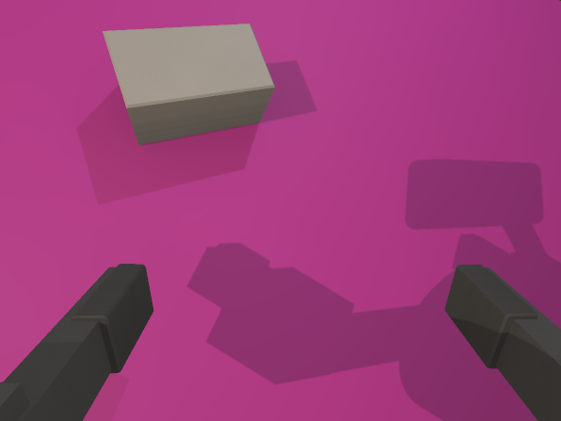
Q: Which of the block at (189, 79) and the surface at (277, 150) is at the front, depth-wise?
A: The block at (189, 79) is closer.
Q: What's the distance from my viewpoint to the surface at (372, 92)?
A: It's about 19.2 centimeters away.
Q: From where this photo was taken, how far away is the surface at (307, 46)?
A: Its depth is about 18.6 centimeters.
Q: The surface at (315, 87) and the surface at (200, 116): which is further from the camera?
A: The surface at (315, 87), by depth.
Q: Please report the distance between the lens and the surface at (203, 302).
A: It's about 13.3 centimeters away.
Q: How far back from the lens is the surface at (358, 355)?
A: Roughly 14.8 centimeters from the viewpoint.
